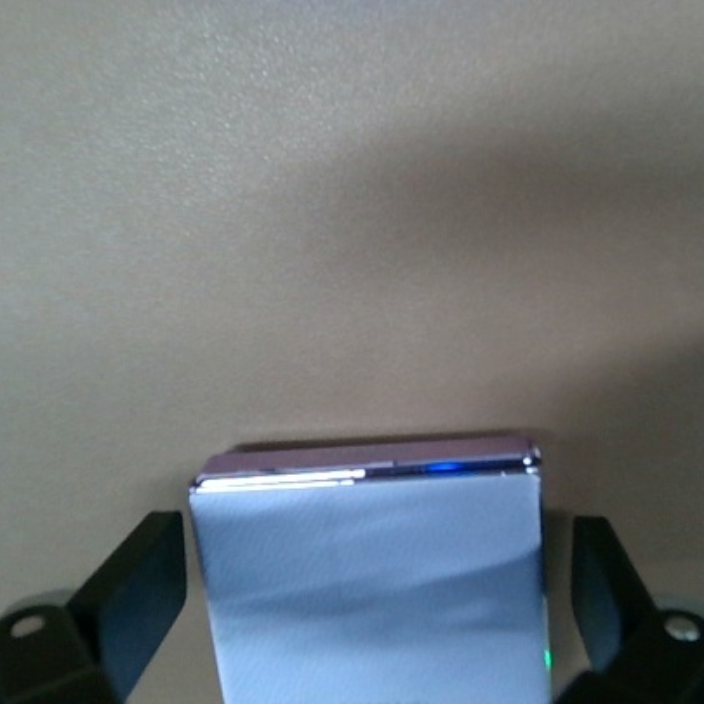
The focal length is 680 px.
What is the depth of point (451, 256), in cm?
14.1
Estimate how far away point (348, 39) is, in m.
0.134
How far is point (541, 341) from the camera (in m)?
0.144
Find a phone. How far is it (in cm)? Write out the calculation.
Location: (374, 572)
Edge pixels: (206, 585), (543, 568)
Apparent span = sqrt((543 - 206)^2 + (585 - 568)^2) = 337 px
Real span: about 7.3 cm
Distance from the camera = focal length * real span / apparent span = 680 * 7.3 / 337 = 14.7 cm
